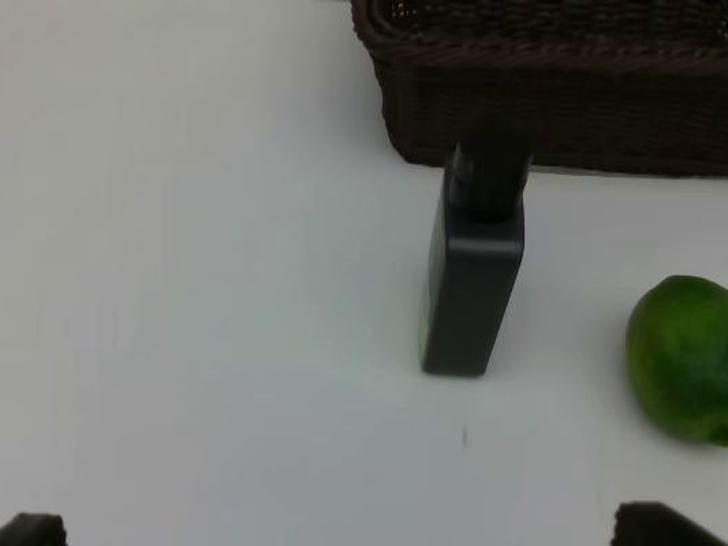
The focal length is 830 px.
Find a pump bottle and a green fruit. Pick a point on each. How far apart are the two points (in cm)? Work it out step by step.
Pump bottle: at (473, 272), depth: about 35.8 cm
Green fruit: at (690, 358), depth: about 38.2 cm
Offset in the image plane: about 11.0 cm
Depth offset = 38.2 - 35.8 = 2.4 cm
Distance = sqrt(offset in the image plane^2 + depth offset^2) = sqrt(11.0^2 + 2.4^2) = 11.3 cm
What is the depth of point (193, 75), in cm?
56.9
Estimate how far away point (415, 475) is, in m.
0.401
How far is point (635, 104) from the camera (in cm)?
46.6
